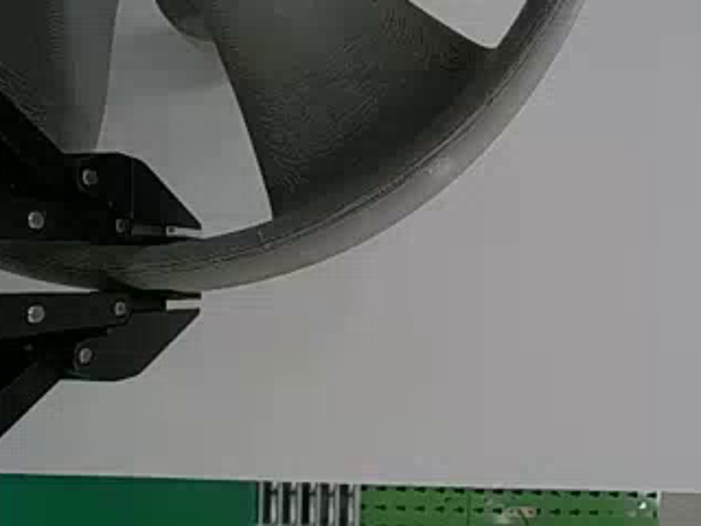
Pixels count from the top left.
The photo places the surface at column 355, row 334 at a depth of 0.31 m.
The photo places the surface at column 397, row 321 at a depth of 0.31 m.
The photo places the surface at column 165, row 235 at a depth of 0.14 m.
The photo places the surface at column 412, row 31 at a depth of 0.15 m.
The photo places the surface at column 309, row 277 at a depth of 0.32 m.
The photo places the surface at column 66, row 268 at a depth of 0.14 m.
